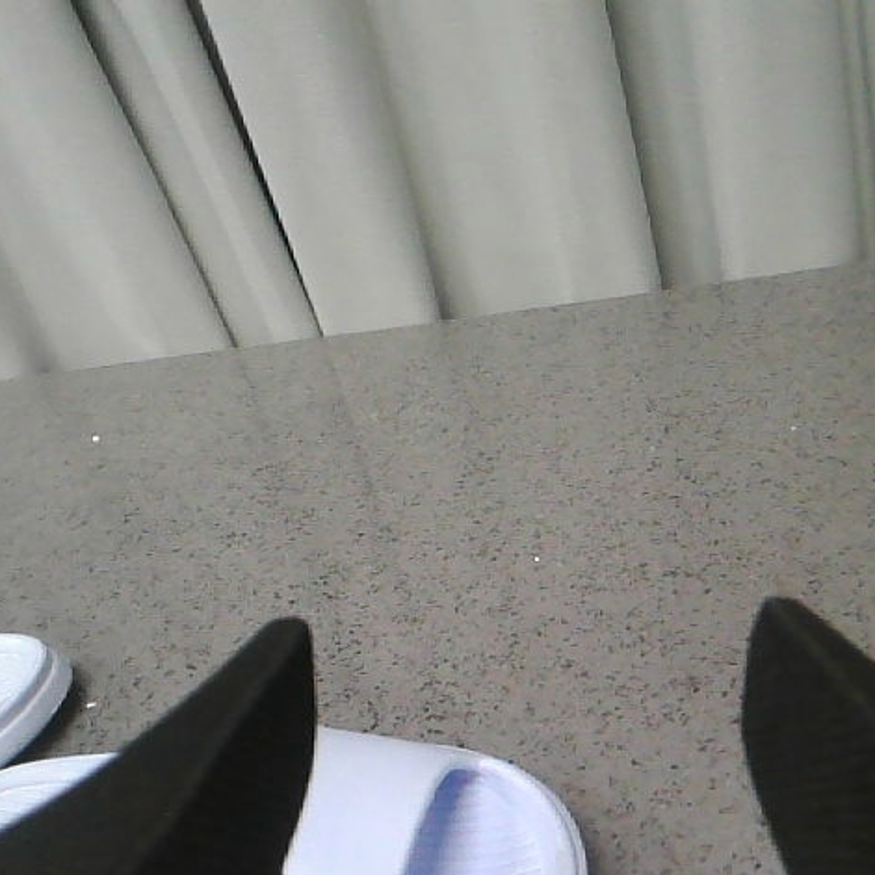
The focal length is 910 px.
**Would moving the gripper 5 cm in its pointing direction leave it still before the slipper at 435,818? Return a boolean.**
True

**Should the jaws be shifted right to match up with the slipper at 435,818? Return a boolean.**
False

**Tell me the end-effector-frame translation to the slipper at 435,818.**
2.9 cm to the left; 14.3 cm down; 12.5 cm forward

